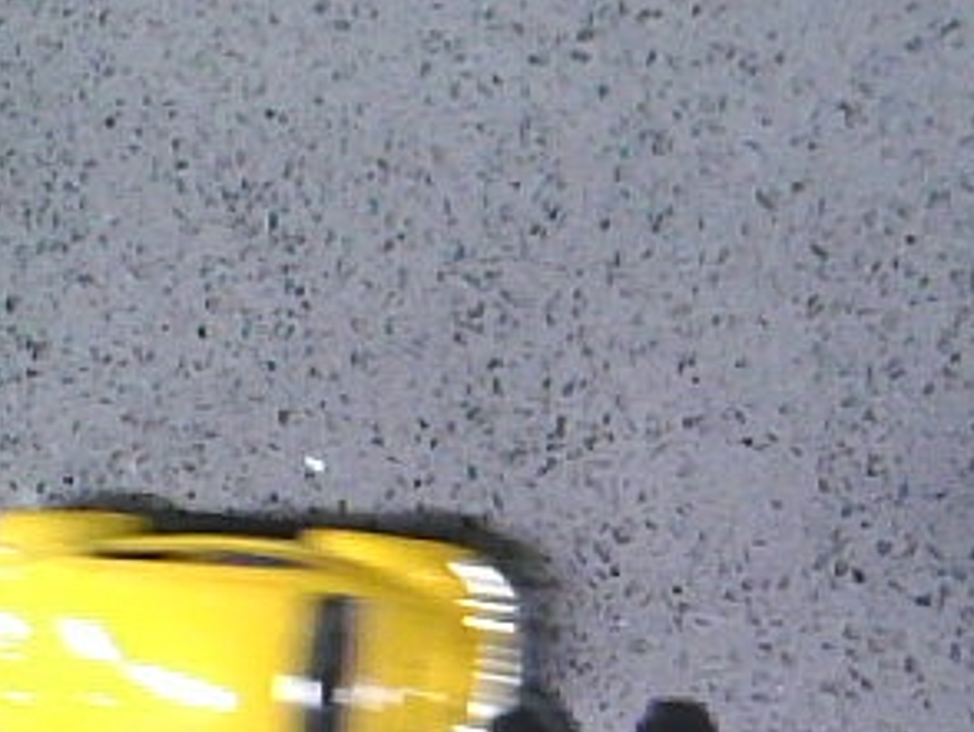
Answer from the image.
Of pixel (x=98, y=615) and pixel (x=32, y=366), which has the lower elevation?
Pixel (x=32, y=366)

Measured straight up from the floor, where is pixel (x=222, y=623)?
32 mm

